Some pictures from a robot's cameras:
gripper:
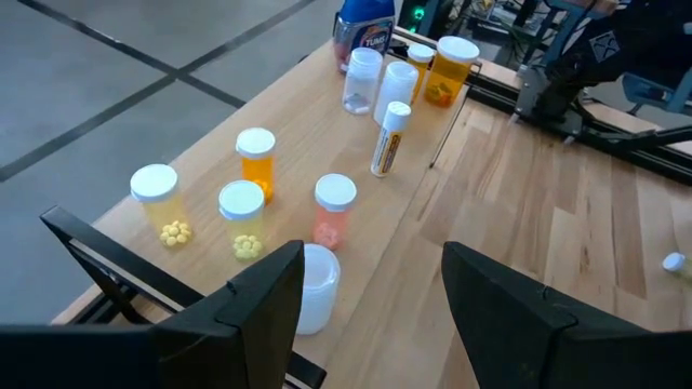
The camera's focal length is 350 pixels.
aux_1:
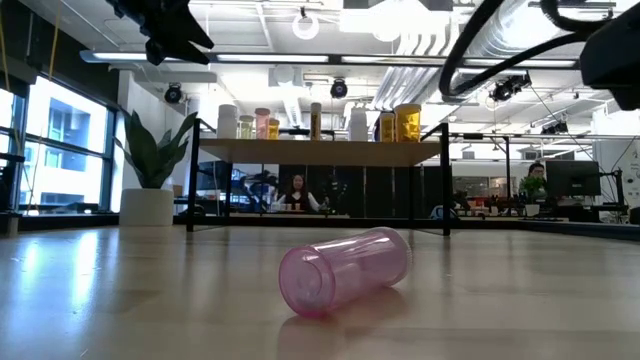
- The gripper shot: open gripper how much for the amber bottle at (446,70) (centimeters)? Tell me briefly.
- 4.0 centimetres or so.
